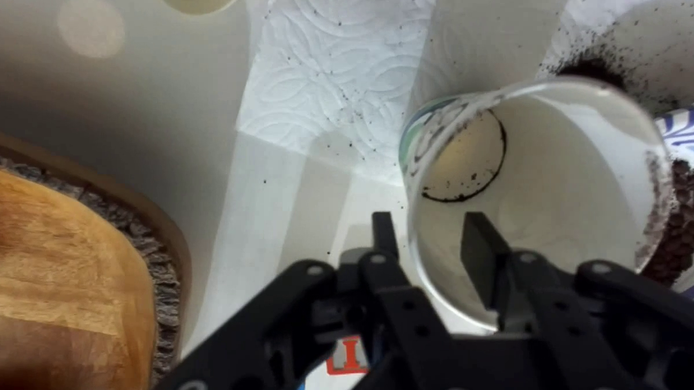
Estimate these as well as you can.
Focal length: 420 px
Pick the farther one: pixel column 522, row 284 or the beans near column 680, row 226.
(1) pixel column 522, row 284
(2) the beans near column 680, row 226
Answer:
2
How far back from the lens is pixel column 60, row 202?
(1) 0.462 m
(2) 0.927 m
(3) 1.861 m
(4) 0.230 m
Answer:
4
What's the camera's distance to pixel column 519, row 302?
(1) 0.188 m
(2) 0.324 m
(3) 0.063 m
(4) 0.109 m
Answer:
4
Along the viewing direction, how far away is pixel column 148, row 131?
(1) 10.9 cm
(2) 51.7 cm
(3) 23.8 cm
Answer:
3
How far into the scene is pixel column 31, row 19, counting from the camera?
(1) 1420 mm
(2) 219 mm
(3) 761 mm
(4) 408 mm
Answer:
2
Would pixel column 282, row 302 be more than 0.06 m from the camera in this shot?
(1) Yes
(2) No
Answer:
1
